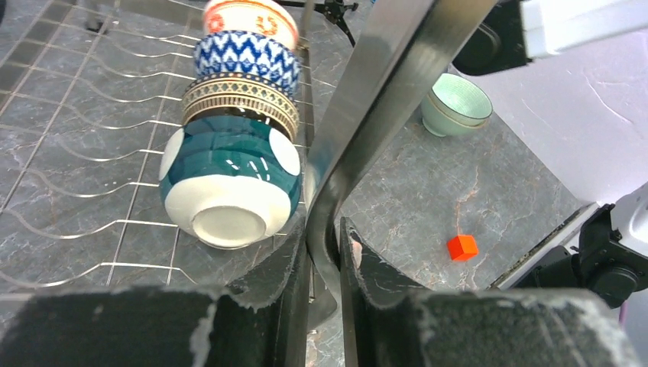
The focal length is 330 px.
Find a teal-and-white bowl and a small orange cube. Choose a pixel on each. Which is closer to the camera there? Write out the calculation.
Teal-and-white bowl: at (229, 180), depth ~ 20.4 cm
Small orange cube: at (463, 246), depth ~ 41.9 cm
Comparison: 20.4 < 41.9
Answer: teal-and-white bowl
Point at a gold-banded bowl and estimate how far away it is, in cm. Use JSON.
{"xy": [240, 99], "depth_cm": 23.0}
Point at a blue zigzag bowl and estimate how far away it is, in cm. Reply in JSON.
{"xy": [247, 57], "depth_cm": 24.0}
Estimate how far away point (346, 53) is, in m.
0.62
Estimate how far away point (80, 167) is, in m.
0.33
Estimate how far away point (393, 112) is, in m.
0.08
